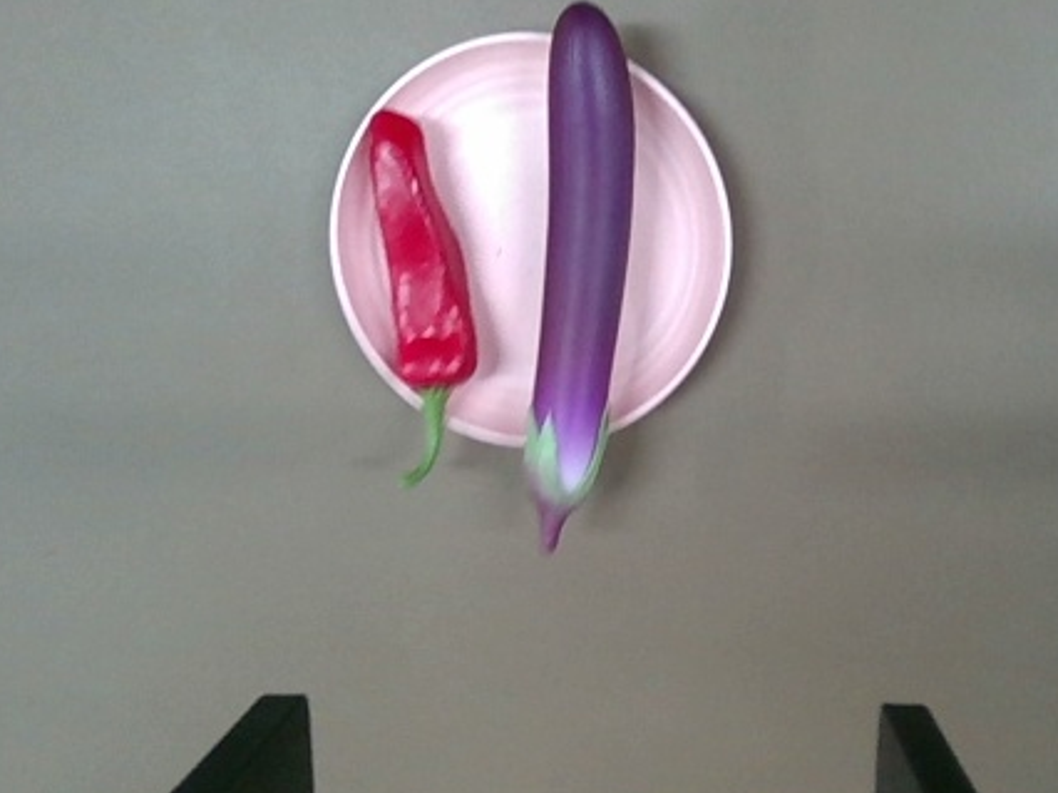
> A scan reads the image's pixels row by row starting from the top. Which does it reach first, the purple eggplant or the red chili pepper at pixel [430, 297]?
The purple eggplant.
> From the camera's view, which side of the red chili pepper at pixel [430, 297] should you push, left or right, to slide it away from the purple eggplant?
Right.
> With y pointing up, when moving the mouse from the red chili pepper at pixel [430, 297] to the purple eggplant, is the vertical offset positive or negative?
Positive.
> When passing the red chili pepper at pixel [430, 297] over to the purple eggplant, does the object travel leftward in the photo?
No.
